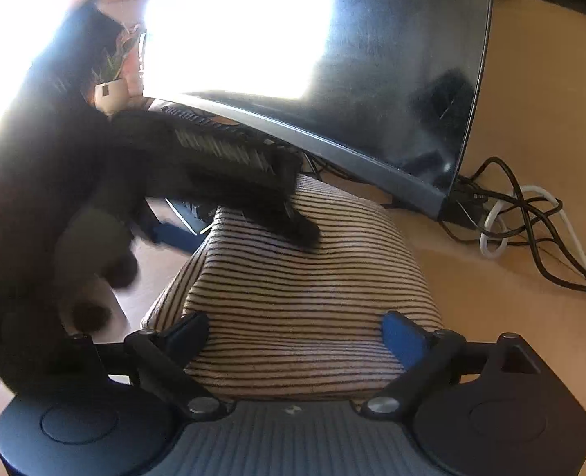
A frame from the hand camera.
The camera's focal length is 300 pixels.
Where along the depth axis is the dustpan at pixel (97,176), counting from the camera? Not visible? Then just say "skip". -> skip
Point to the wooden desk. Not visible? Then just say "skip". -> (515,277)
